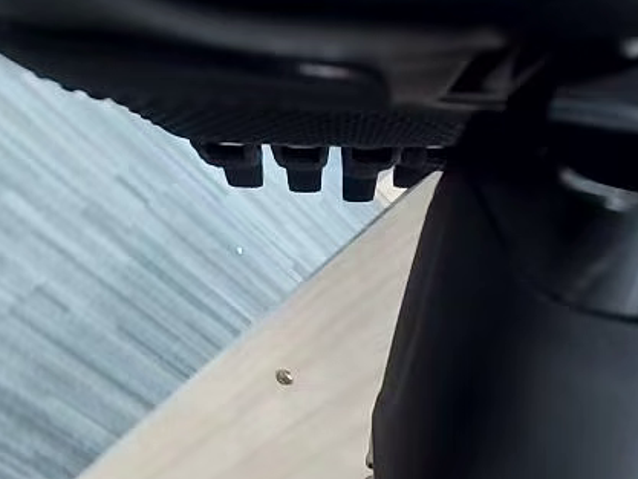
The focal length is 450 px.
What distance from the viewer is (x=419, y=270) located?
62 millimetres

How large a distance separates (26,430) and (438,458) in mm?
875

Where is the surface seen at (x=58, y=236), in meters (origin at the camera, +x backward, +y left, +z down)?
(-1.019, 0.559, -0.005)

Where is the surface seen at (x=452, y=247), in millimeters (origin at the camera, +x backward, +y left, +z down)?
(-51, -15, 1)

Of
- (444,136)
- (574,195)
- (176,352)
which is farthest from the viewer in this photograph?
(176,352)

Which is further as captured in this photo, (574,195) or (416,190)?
(416,190)

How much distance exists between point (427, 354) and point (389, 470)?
0.019m

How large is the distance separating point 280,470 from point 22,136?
1196mm

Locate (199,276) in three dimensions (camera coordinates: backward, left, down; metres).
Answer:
(-1.264, 0.325, 0.101)

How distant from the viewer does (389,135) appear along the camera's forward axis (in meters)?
0.068

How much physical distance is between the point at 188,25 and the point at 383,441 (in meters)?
0.057

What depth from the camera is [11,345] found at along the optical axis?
2.640 ft

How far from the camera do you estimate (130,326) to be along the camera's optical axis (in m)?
0.996

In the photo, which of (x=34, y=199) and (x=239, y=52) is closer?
(x=239, y=52)

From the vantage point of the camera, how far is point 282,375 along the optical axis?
8.32 inches

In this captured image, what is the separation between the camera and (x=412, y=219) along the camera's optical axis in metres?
0.170

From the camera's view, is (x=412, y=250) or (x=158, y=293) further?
(x=158, y=293)

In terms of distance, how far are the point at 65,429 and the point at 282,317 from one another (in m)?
0.756

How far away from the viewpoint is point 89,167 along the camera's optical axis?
4.061 ft

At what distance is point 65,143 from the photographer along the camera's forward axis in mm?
1233

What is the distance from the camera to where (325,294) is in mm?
192

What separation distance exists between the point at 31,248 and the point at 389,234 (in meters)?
0.985

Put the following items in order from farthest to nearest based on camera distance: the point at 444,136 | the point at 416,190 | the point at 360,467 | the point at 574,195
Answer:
the point at 360,467
the point at 416,190
the point at 444,136
the point at 574,195
